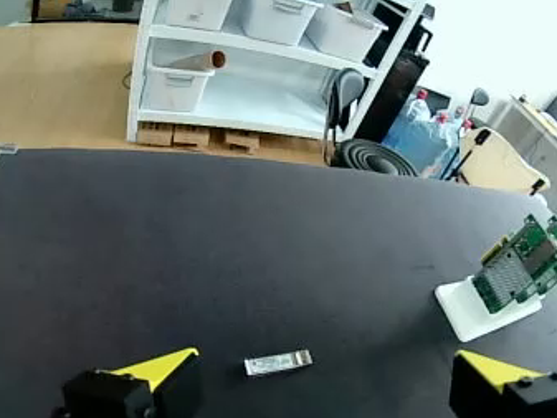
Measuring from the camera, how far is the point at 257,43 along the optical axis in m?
1.32

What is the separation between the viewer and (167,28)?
1.20 m

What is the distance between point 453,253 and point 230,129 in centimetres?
144.0

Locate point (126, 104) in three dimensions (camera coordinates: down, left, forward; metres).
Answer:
(-0.563, 0.833, 1.700)

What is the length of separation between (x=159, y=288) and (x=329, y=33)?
141.8 cm

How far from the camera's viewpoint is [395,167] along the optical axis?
42.56 inches

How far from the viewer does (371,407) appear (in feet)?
0.86

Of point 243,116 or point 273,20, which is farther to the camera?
point 243,116

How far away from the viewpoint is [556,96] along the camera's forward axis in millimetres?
2476

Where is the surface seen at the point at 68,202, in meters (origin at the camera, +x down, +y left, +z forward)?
(-0.010, 0.215, 0.308)

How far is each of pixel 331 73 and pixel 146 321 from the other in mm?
1957

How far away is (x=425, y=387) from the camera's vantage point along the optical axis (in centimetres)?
28.9

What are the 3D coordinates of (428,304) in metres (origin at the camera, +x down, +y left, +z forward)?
(0.113, -0.176, 0.373)

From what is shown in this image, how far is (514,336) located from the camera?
373mm

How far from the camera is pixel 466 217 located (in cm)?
54.7

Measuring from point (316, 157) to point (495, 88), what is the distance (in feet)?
6.09

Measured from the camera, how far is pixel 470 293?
37.3cm

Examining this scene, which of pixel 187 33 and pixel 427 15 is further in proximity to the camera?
pixel 427 15

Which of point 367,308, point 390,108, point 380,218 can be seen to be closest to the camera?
point 367,308

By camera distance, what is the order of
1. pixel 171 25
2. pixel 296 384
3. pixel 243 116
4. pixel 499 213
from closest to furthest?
pixel 296 384
pixel 499 213
pixel 171 25
pixel 243 116

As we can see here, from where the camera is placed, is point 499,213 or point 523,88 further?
point 523,88

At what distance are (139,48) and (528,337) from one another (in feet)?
5.00

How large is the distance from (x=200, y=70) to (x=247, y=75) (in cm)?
60.4
